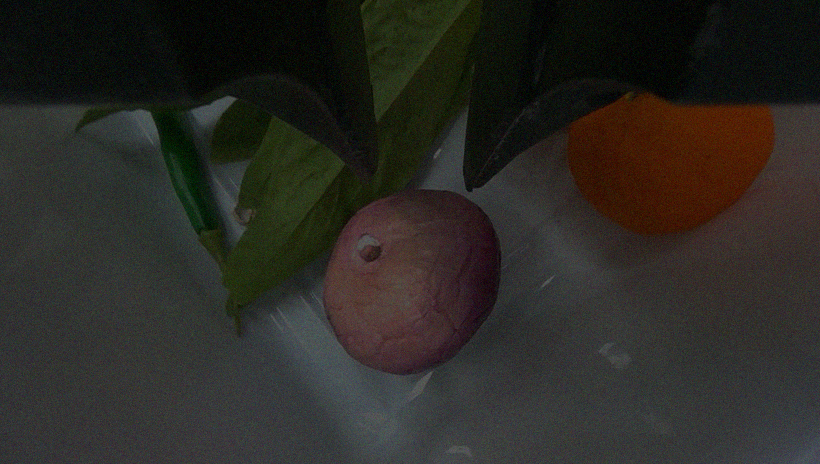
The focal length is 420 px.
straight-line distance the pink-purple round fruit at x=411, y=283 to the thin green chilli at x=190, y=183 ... 134mm
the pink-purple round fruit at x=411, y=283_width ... 63mm
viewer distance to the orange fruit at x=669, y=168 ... 144mm
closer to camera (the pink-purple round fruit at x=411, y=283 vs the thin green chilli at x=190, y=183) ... the pink-purple round fruit
